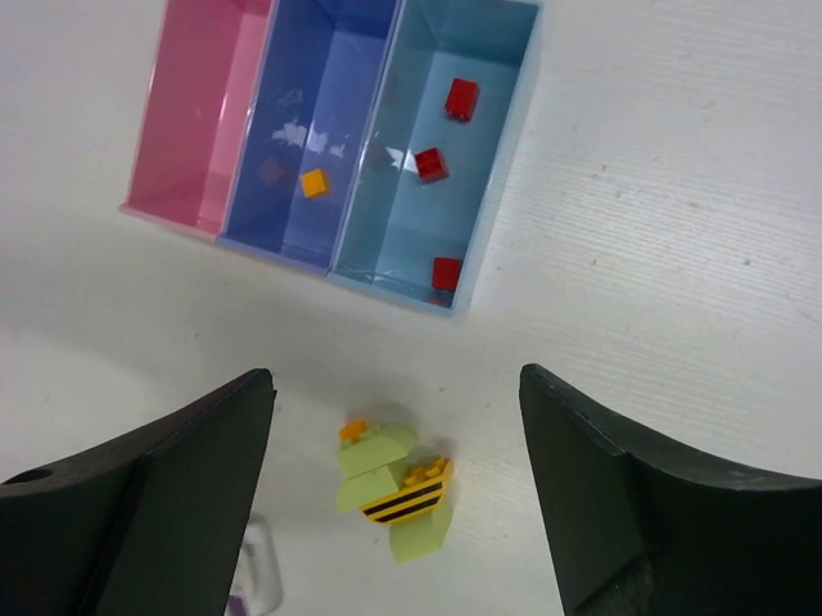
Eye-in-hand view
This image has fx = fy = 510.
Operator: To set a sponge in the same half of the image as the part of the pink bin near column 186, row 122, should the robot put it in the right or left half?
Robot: left
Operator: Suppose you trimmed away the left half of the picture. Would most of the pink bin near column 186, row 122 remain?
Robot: no
